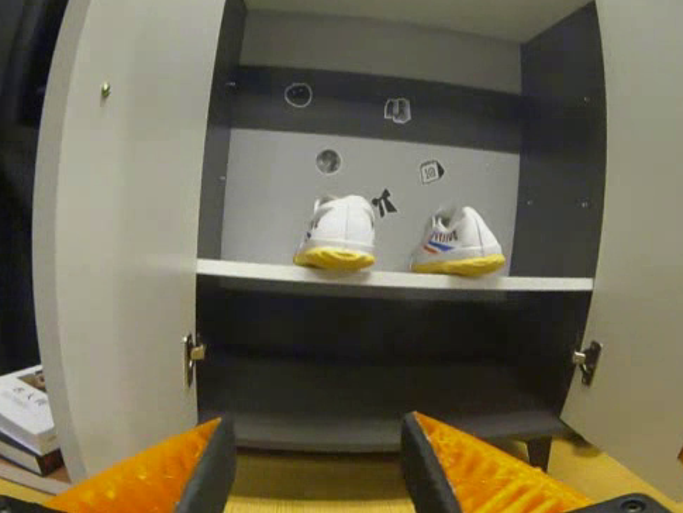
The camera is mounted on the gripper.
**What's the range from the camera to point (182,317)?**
About 394mm.

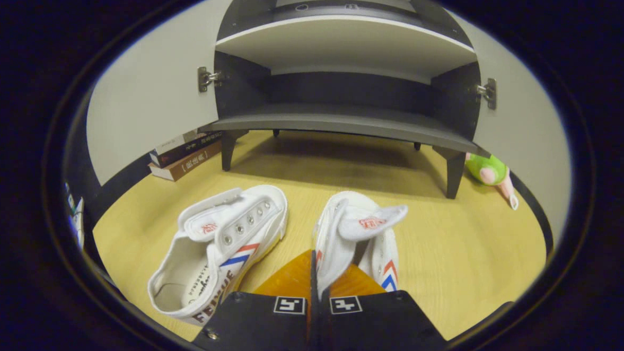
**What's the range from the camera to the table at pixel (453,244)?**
About 161mm.

